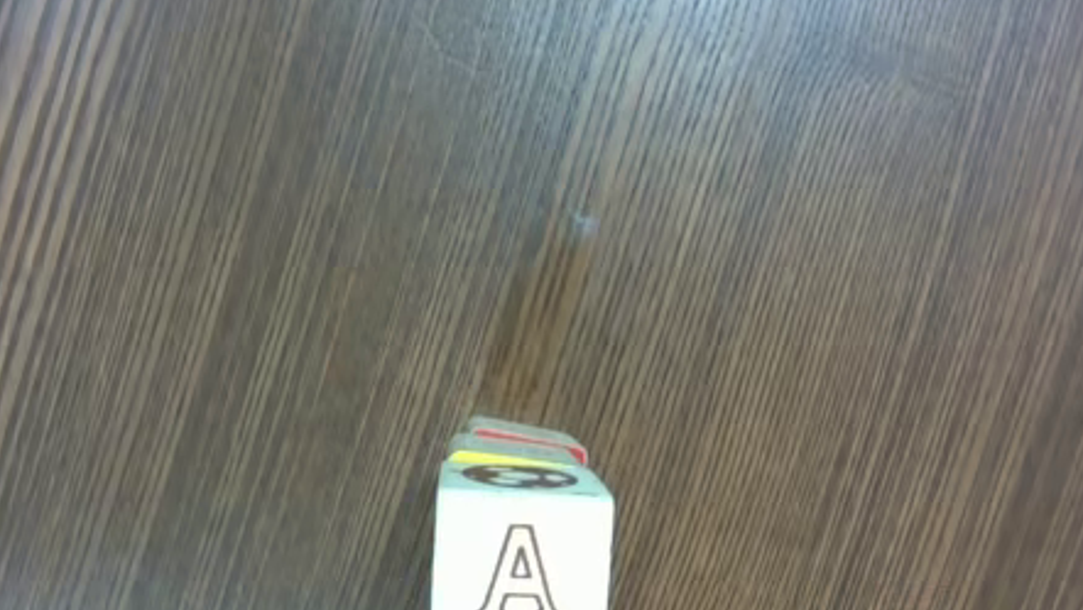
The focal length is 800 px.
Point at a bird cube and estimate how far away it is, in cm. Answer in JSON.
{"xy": [523, 515], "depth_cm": 13.9}
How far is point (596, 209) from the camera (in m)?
0.22
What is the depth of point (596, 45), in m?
0.21
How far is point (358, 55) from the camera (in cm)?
21.4
